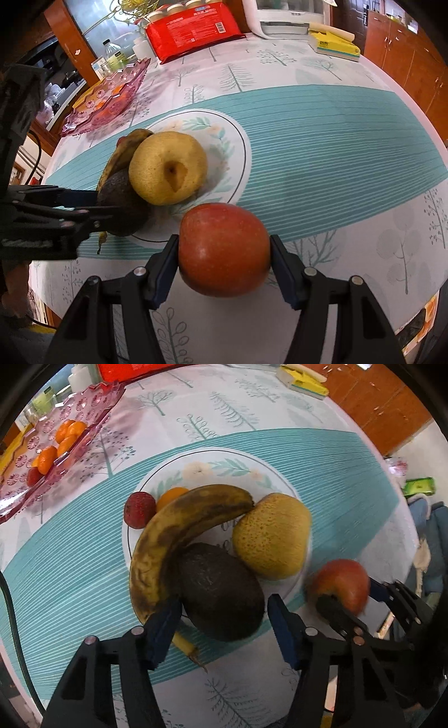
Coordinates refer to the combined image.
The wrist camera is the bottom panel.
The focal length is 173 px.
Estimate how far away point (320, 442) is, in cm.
22.8
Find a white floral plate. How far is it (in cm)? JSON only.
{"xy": [224, 462], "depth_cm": 18.4}
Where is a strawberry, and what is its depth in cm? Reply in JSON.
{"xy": [139, 509], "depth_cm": 13.1}
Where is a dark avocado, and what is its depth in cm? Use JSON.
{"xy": [219, 590], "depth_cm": 10.6}
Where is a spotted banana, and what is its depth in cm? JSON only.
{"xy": [179, 532], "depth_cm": 11.7}
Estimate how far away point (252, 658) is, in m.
0.146
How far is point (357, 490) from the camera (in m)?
0.221
